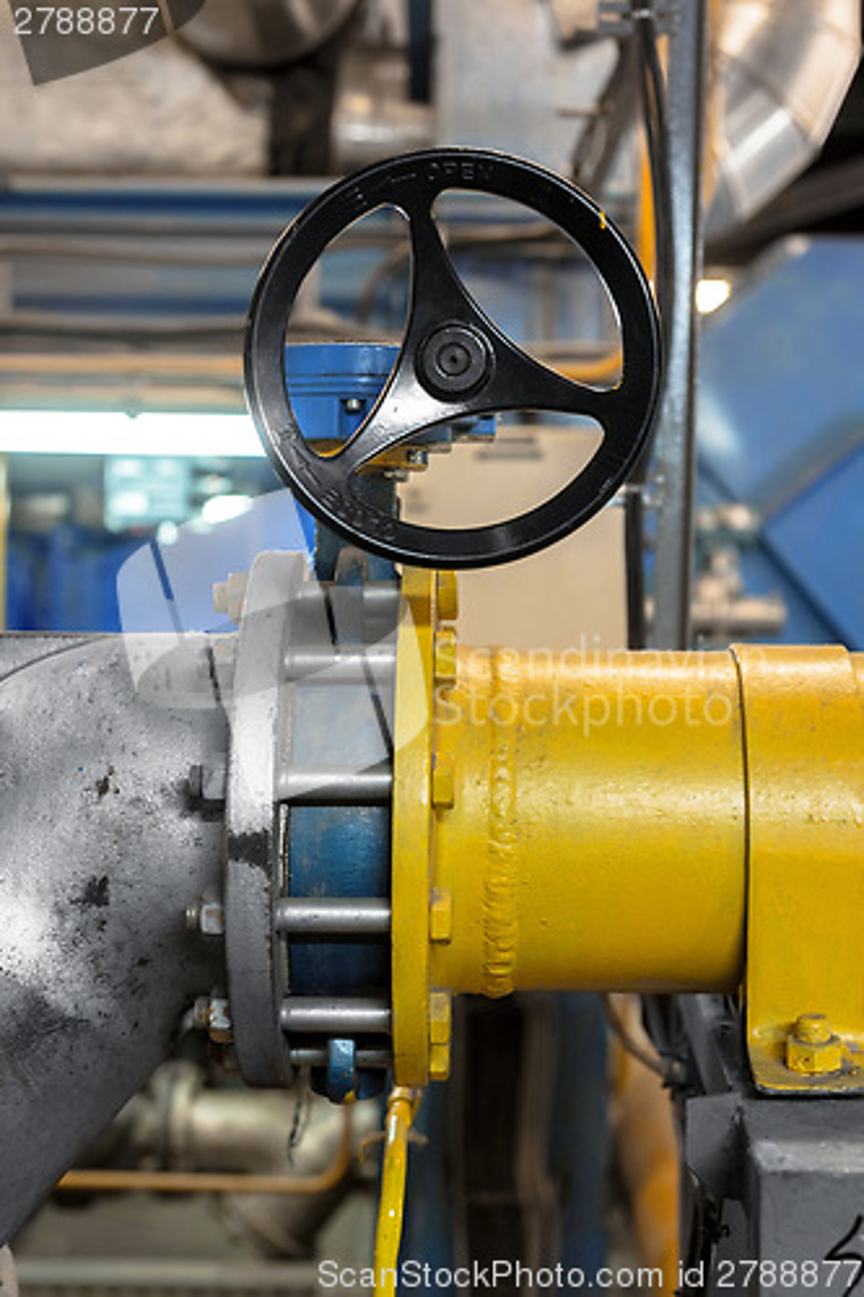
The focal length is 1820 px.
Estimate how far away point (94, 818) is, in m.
1.16
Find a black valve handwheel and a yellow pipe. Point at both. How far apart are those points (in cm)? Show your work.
Black valve handwheel: pixel (450, 361), depth ≈ 111.6 cm
Yellow pipe: pixel (590, 823), depth ≈ 116.2 cm
Offset in the image plane ≈ 30.1 cm
Depth offset = 116.2 - 111.6 = 4.6 cm
Straight-line distance = √(offset in the image plane² + depth offset²) = √(30.1² + 4.6²) = 30.4 cm
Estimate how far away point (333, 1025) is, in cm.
113.5
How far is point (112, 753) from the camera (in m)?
1.18
